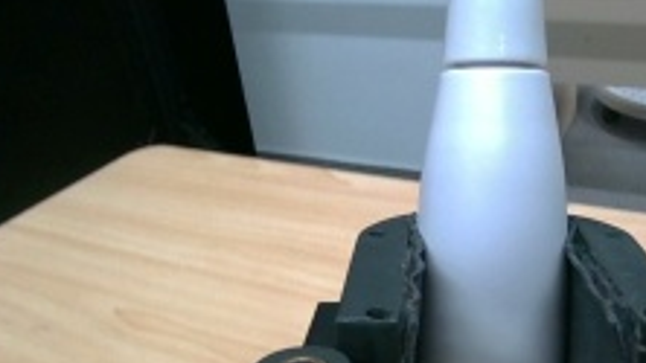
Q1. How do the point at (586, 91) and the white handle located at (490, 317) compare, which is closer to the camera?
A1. The white handle located at (490, 317).

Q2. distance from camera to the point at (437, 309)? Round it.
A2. Approximately 9 cm.

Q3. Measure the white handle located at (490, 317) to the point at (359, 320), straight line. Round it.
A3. Approximately 3 cm.

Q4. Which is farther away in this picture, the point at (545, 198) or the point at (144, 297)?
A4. The point at (144, 297).

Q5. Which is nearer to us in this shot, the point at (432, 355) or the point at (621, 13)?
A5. The point at (432, 355).

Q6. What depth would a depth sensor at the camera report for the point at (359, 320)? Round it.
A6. Approximately 7 cm.

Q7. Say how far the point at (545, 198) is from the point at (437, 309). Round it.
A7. Approximately 2 cm.

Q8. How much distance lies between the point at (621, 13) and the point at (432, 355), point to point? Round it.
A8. Approximately 127 cm.

